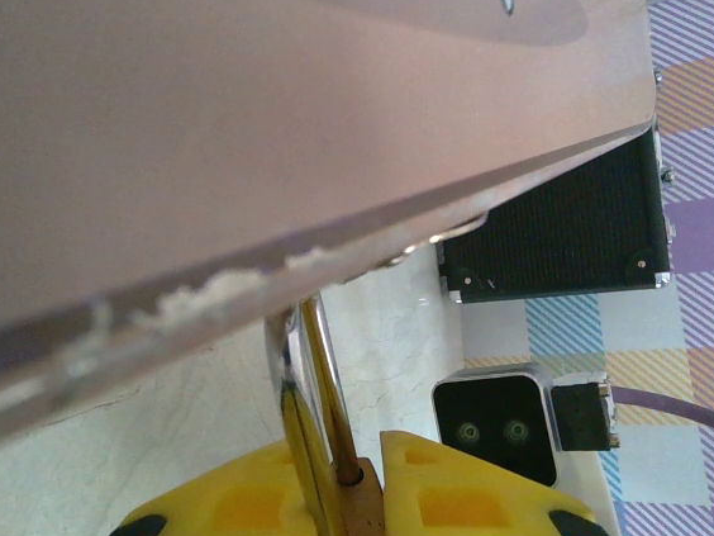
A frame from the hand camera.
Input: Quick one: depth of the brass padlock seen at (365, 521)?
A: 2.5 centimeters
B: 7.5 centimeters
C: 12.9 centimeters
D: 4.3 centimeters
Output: B
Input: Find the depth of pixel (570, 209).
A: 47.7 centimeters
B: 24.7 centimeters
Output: A
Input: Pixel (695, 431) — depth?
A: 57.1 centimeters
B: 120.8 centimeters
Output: A
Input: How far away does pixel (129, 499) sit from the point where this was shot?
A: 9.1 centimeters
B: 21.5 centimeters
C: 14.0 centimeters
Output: C
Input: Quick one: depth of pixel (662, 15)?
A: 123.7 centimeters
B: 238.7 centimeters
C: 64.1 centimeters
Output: C
